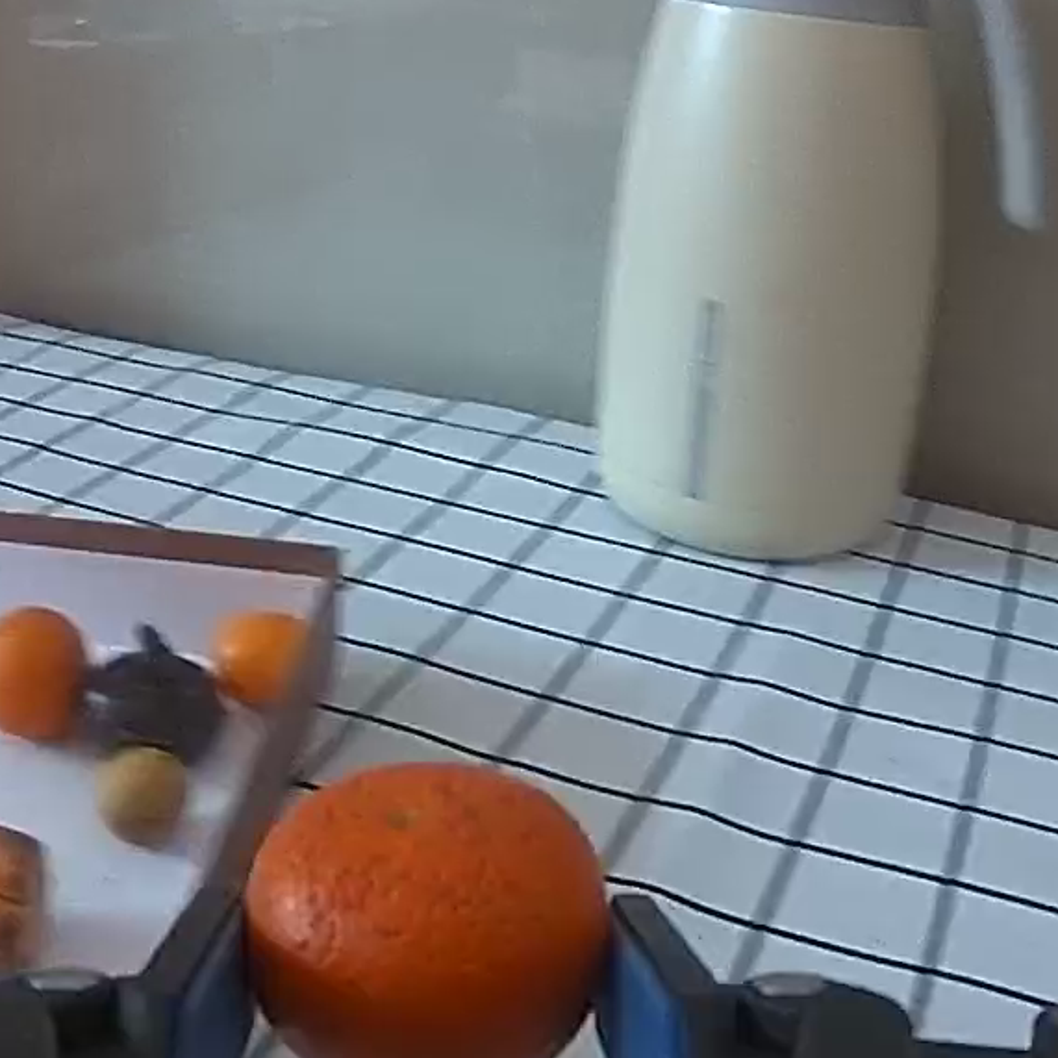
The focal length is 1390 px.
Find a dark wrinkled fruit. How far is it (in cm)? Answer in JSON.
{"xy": [147, 697], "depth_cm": 40.2}
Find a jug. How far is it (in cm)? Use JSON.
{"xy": [786, 138], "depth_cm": 48.0}
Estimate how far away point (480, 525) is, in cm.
58.1
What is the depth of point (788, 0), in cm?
46.3
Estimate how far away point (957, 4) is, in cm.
51.4
